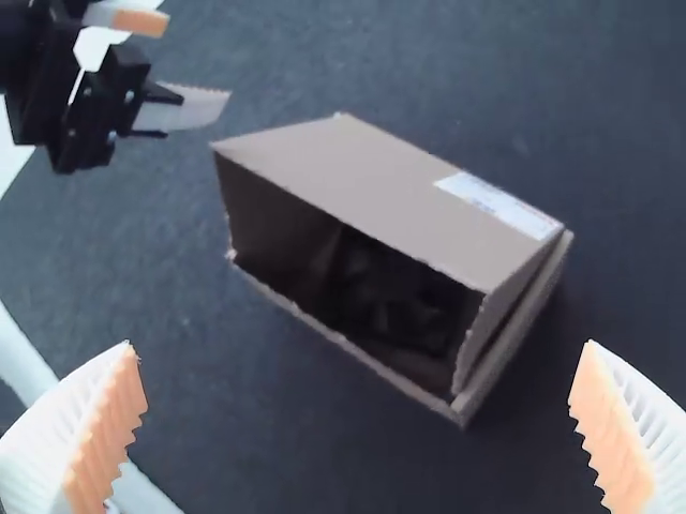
Q1. Which of the two, the surface at (517, 401) or the surface at (158, 151), is further from the camera?
A1. surface at (158, 151)

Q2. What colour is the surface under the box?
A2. The surface is a dark bluish grey.

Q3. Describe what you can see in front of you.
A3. An open brown cardboard box lies on a dark surface, with a white label on its top and something dark in its shadowy interior. My ribbed white and orange fingertips show at the lower left and right, and a black mechanism with similar pale tips is at the upper left.

Q4. how far behind the surface at (35, 441), depth-wise, is the surface at (277, 151), in millimeters? Digits only.
A4. 229

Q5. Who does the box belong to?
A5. I can't tell from the photo who owns the box.

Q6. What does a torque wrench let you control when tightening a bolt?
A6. How much torque is applied.

Q7. How far away does the surface at (662, 48) sit from the point where this was shot, in millimeters? Digits only.
A7. 458

